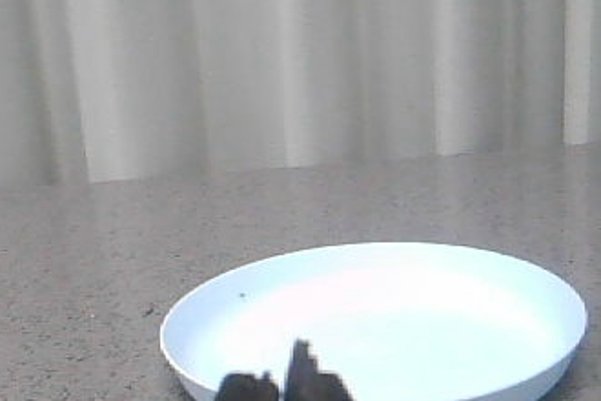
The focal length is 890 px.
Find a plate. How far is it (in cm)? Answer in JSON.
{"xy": [443, 338], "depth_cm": 41.1}
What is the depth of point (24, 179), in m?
0.794
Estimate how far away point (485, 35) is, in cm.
74.6
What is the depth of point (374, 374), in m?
0.381
